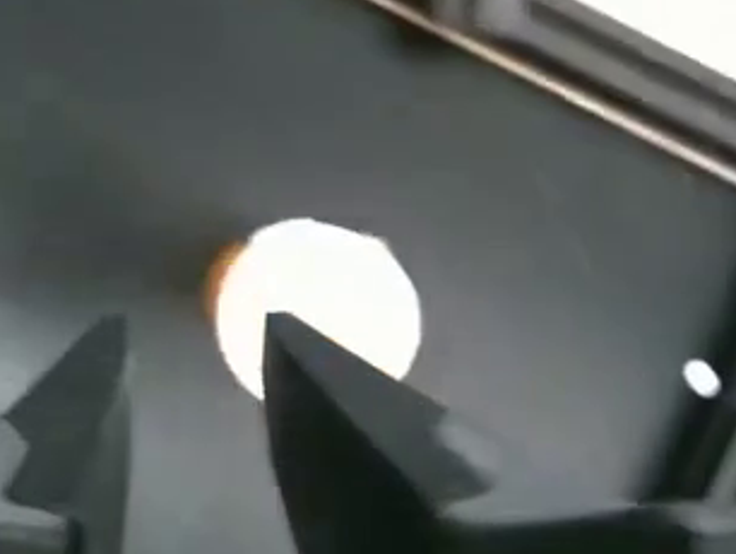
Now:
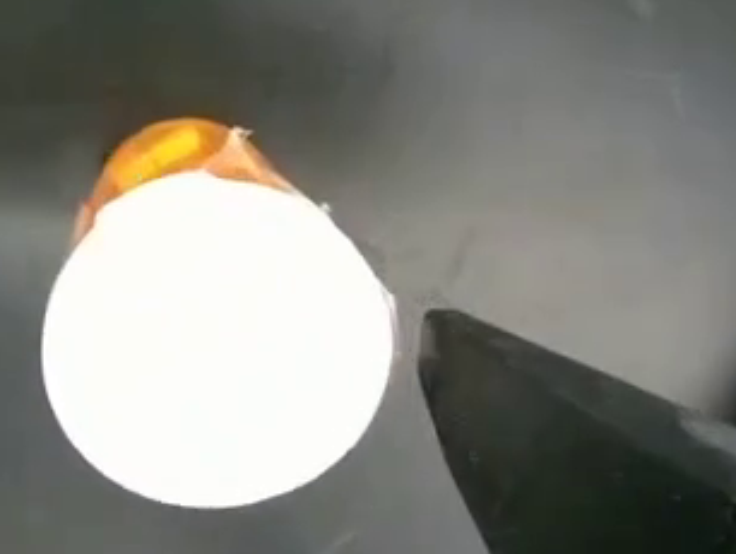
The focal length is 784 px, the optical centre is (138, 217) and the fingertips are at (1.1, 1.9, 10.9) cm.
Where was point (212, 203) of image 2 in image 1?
[327, 245]
